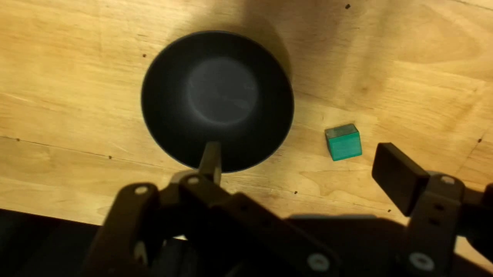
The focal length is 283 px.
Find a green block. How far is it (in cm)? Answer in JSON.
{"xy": [345, 147], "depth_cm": 39.6}
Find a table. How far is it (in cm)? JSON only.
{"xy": [57, 77], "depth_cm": 38.0}
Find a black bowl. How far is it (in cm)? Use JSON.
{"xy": [223, 92], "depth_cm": 38.0}
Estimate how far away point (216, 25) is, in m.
0.35
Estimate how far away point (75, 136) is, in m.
0.42
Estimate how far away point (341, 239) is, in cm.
8.5
